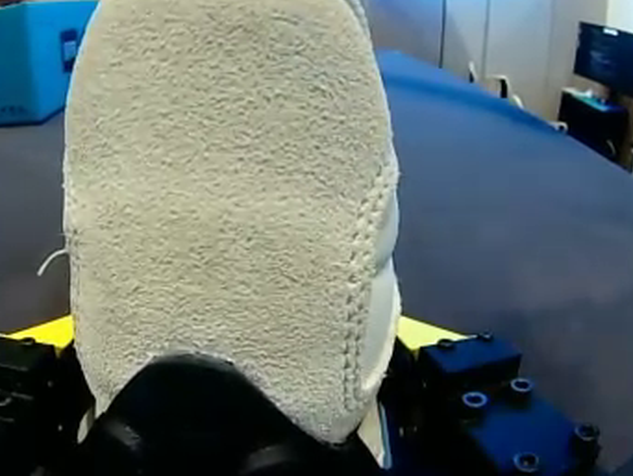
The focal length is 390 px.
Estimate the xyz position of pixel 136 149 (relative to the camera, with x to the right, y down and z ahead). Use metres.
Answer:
(-0.030, -0.014, 0.058)

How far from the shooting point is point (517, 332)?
0.509ft

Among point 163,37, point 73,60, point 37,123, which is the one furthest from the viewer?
point 73,60

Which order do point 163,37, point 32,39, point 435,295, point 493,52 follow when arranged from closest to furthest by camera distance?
point 163,37 → point 435,295 → point 32,39 → point 493,52

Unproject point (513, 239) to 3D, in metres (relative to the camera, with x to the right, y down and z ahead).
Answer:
(0.121, 0.006, 0.218)

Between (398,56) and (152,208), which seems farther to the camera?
(398,56)

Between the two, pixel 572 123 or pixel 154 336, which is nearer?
pixel 154 336

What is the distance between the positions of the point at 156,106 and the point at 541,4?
260.4 centimetres

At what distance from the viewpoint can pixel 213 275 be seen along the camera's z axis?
2.46 inches

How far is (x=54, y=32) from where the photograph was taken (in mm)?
337

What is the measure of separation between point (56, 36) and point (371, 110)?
47.0cm

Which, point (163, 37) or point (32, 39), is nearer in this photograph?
point (163, 37)

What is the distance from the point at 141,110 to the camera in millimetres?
57

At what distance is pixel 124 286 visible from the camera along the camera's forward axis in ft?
0.202

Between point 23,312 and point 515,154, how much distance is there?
1.306 ft

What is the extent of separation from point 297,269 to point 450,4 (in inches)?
92.01

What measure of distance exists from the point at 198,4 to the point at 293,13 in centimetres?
1.6

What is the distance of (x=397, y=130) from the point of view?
0.374 meters

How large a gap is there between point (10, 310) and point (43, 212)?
9.1cm

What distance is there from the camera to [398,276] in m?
0.186

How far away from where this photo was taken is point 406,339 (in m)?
0.096

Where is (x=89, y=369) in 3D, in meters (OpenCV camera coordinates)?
(-0.042, 0.028, 0.065)

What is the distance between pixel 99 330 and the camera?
0.063 meters
